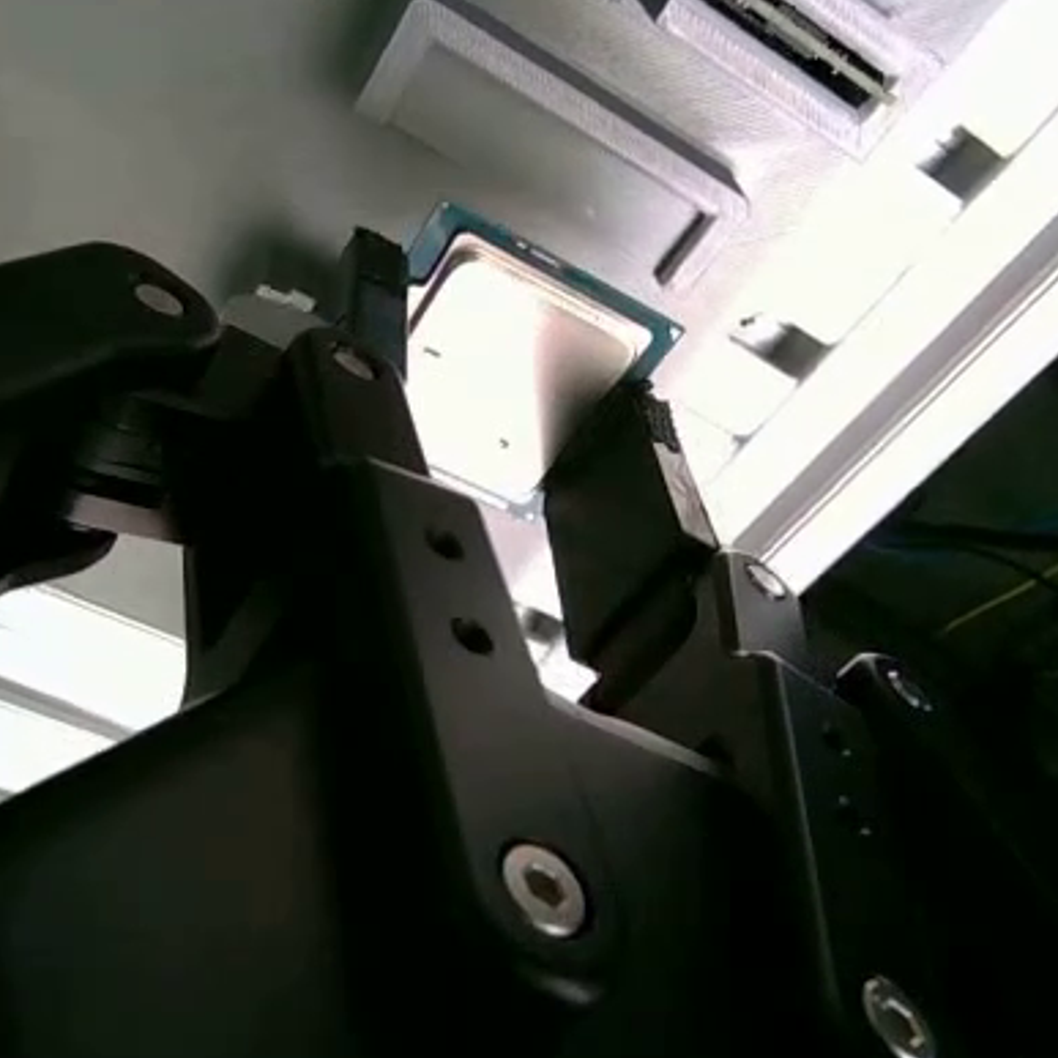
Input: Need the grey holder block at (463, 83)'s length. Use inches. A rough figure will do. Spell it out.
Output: two inches
